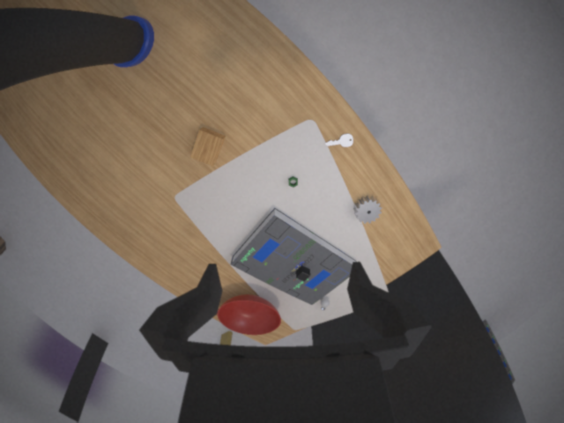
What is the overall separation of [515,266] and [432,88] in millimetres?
2003

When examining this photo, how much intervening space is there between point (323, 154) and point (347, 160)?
0.043 m

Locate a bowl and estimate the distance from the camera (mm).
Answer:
(249,315), 626 mm

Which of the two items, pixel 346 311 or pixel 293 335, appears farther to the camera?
pixel 293 335

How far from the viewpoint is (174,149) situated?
0.393 metres

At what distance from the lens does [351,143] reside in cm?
38.4

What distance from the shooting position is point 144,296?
168.9 centimetres

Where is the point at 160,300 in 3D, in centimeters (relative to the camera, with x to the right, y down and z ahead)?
(-95.1, 69.5, 169.6)

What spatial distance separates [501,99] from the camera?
869mm

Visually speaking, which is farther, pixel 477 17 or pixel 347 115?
pixel 477 17

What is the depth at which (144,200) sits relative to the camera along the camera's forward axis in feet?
1.466

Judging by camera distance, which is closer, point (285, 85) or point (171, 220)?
point (285, 85)

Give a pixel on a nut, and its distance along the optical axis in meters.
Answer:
[293,184], 0.424 meters

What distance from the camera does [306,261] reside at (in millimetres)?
489

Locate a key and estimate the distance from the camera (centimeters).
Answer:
[342, 141], 38.3 centimeters

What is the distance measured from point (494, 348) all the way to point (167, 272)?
90.2cm

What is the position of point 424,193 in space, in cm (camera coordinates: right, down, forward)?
(77.5, -9.8, 119.2)

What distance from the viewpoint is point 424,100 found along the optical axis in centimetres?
93.4

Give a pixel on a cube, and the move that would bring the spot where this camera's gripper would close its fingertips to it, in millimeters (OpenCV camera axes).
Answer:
[303,273], offset (41, 87, 349)

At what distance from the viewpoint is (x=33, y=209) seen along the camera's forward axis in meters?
1.263

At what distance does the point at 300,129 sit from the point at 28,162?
67.9 centimetres

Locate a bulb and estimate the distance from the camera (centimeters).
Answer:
(324, 303), 57.4 centimeters

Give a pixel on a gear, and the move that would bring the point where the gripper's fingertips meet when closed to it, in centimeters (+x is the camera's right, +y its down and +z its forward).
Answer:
(367, 209), offset (15.3, -4.0, 30.3)
